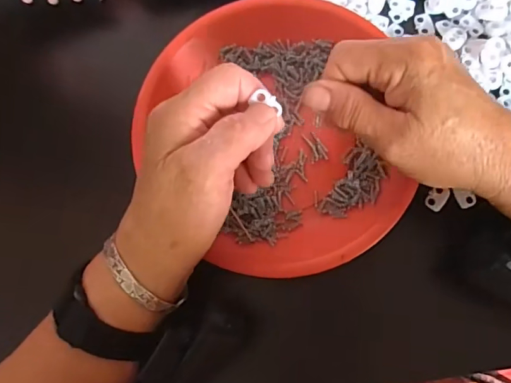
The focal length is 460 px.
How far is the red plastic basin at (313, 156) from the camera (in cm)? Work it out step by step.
Edge pixels: (136, 171), (397, 171)
Real span: about 18.2 cm
Span in pixels = 397 - 136 = 261 px
Depth = focal length * real span / span in pixels = 460 * 18.2 / 261 = 32.1 cm
